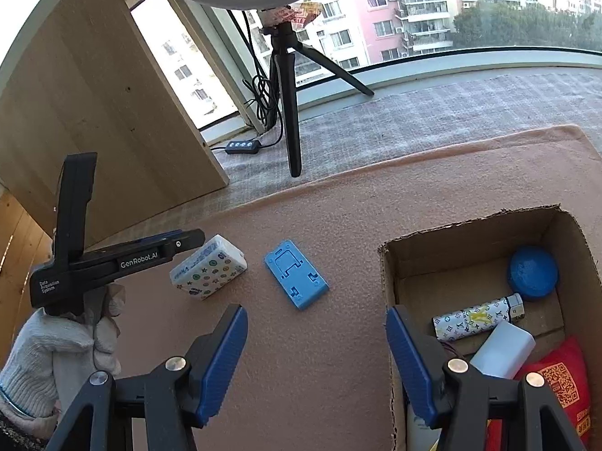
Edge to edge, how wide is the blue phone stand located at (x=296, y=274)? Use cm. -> My estimate is 4 cm.
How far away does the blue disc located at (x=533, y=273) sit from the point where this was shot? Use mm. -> 182 mm.
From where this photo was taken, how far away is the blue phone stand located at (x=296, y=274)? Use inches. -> I'd say 11 in.
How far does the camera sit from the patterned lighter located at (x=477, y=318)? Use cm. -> Roughly 19 cm from the viewpoint.
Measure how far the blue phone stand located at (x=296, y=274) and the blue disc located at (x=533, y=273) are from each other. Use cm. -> The distance is about 23 cm.
